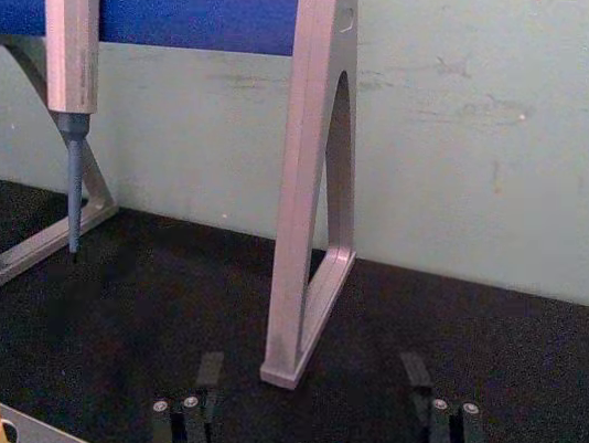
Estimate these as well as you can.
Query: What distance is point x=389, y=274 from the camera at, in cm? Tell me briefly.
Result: Point x=389, y=274 sits 40.2cm from the camera.
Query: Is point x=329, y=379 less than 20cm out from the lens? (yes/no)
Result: no
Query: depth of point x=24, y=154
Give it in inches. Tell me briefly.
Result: The camera is separated from point x=24, y=154 by 21.2in.
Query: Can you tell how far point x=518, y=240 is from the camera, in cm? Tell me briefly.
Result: From the lens, point x=518, y=240 is about 37.3cm away.
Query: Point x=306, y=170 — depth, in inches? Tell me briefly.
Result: Along the camera's viewing axis, point x=306, y=170 is 9.8in out.
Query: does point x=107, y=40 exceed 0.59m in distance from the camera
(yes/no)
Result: no
